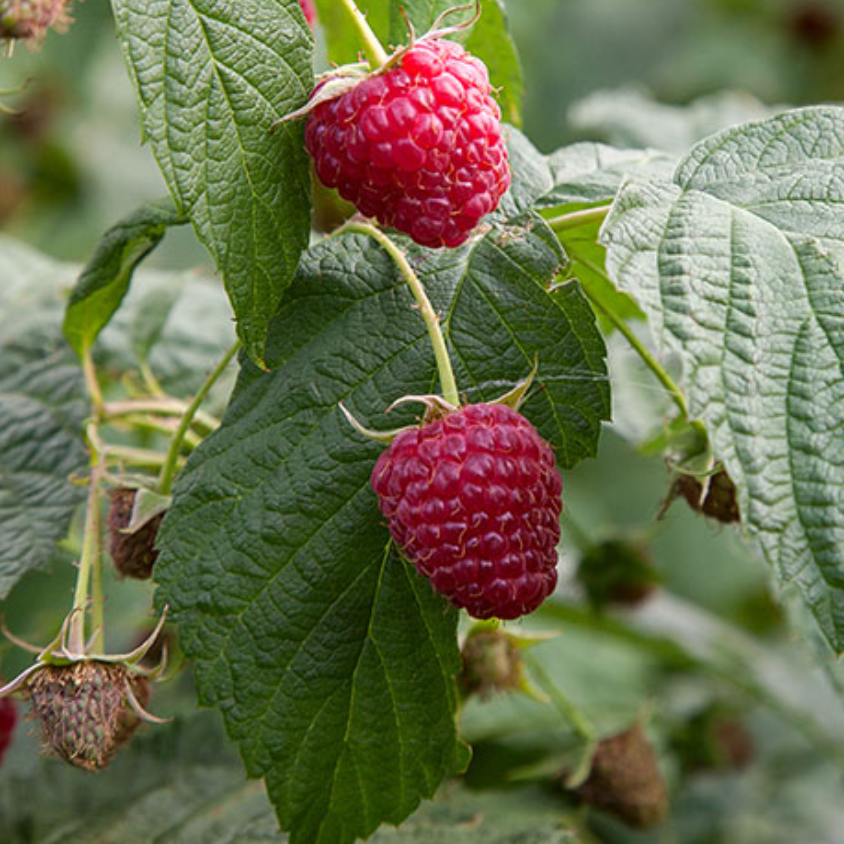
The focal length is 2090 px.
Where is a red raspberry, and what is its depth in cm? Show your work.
Position in the image: (477, 508)
Opposite edges: (436, 420), (524, 613)
Span in the image = sqrt((524 - 436)**2 + (613 - 420)**2) = 212 px
True span ~ 2.3 cm
Depth = focal length * true span / span in the image = 2090 * 2.3 / 212 = 22.7 cm
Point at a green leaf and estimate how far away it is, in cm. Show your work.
Position in the image: (319, 523)
Opposite edges: (274, 804), (445, 252)
Span in the image = sqrt((445 - 274)**2 + (804 - 252)**2) = 578 px
True span ~ 6.6 cm
Depth = focal length * true span / span in the image = 2090 * 6.6 / 578 = 23.9 cm
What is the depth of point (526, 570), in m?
0.227
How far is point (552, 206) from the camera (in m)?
0.253
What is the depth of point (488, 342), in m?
0.240
